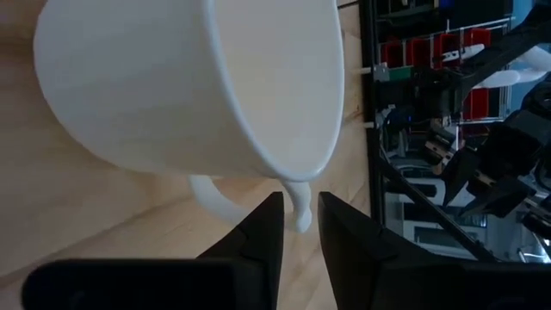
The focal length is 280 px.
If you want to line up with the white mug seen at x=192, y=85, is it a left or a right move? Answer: left
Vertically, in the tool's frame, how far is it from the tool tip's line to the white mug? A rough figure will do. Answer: up 49 mm
